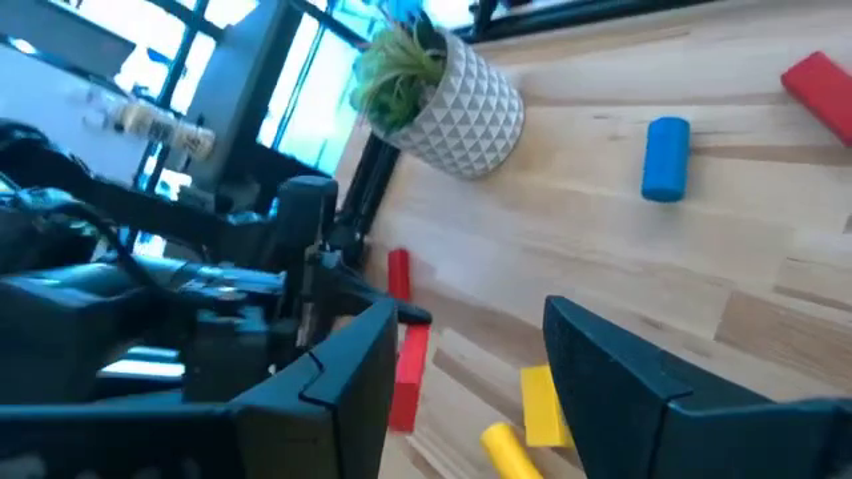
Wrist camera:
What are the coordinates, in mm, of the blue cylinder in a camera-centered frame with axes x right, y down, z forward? [186, -69, 339]
